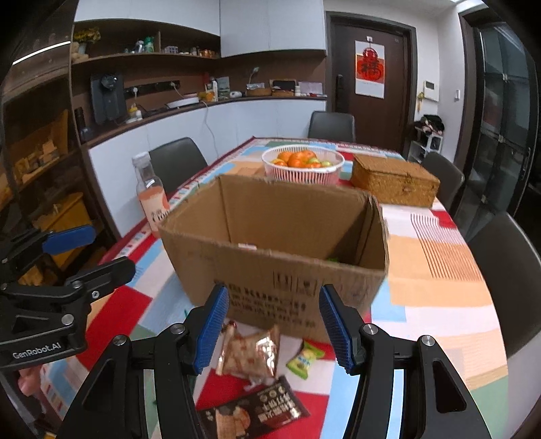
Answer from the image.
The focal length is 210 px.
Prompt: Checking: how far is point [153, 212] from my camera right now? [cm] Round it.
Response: I'd say 39 cm.

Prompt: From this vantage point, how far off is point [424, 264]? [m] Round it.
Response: 0.34 m or so.

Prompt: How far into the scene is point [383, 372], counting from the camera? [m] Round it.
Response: Point [383, 372] sits about 0.05 m away.

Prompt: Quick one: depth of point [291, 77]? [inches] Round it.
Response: 68 in or so.

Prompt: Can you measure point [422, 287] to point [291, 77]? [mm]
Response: I get 2233 mm.

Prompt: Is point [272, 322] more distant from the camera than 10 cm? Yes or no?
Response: yes

